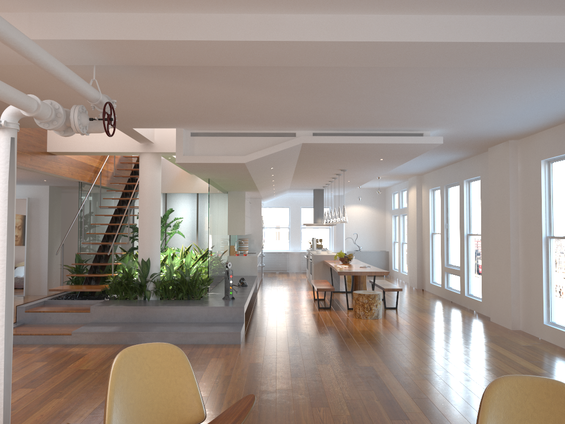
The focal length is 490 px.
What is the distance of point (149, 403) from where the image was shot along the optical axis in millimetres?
2777

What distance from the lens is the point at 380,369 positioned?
197 inches

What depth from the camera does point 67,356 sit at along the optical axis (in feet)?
18.0

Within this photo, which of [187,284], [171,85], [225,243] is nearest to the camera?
[171,85]

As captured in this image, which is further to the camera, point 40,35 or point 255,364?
point 255,364

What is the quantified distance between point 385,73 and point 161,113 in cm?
261

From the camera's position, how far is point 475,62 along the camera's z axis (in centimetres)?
351

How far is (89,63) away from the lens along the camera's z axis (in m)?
3.55

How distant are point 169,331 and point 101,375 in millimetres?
1356

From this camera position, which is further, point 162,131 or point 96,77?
point 162,131

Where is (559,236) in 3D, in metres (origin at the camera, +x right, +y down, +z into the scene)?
(3.45, 0.31, 6.09)

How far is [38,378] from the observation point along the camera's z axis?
4670 mm

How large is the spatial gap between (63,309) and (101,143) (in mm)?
2458

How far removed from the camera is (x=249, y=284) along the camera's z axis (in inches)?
366

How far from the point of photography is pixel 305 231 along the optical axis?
16.2 metres

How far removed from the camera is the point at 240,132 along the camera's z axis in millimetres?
6406

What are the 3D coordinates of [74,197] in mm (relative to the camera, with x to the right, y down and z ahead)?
(-5014, -353, 11811)

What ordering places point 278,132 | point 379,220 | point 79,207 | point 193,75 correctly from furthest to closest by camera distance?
1. point 379,220
2. point 79,207
3. point 278,132
4. point 193,75

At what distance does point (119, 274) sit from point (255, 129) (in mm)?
3595

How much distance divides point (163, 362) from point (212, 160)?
3.66 metres

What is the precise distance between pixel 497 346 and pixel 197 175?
484 cm

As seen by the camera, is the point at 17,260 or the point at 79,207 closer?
the point at 79,207

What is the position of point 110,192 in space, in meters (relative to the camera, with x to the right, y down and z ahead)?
(-3.67, -0.41, 10.43)
